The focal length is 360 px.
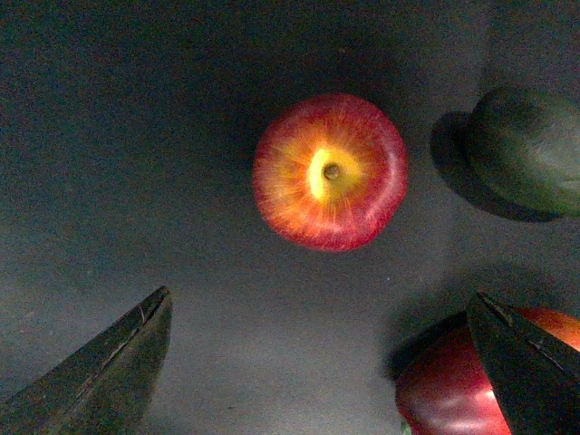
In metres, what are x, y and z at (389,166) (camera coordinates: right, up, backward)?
(0.046, 0.026, -0.166)

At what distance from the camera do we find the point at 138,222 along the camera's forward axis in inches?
8.92

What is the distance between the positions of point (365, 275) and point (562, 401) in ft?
0.535

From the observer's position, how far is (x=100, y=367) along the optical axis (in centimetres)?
6.8

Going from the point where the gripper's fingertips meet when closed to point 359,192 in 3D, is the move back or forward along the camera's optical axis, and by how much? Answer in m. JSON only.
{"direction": "forward", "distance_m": 0.065}

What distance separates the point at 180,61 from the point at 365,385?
0.785 ft

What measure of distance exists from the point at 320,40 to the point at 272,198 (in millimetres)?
128

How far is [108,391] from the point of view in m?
0.070

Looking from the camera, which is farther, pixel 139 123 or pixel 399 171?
pixel 139 123

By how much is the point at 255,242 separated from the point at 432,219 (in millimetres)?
116

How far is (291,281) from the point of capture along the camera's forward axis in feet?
0.759

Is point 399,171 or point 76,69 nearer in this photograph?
point 399,171

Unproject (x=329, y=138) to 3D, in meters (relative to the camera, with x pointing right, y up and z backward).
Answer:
(0.018, 0.038, -0.163)

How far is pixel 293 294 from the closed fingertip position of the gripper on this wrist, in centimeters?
13.3

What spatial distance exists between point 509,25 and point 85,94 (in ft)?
0.918

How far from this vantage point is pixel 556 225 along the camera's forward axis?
23.9 centimetres

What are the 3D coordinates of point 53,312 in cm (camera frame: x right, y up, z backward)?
(-14.9, -5.7, -22.4)

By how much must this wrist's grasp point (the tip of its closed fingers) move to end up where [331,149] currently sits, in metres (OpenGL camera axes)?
(0.011, 0.056, -0.064)

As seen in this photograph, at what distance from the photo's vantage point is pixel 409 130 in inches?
9.21

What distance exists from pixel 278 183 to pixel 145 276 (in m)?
0.118

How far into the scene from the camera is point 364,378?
0.233 meters

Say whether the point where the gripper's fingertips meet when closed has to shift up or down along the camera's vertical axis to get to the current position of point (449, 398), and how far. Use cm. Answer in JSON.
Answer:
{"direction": "down", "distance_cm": 7.0}

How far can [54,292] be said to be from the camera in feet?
0.735

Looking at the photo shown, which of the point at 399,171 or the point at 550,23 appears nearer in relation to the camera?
the point at 399,171

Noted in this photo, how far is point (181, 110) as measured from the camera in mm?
227
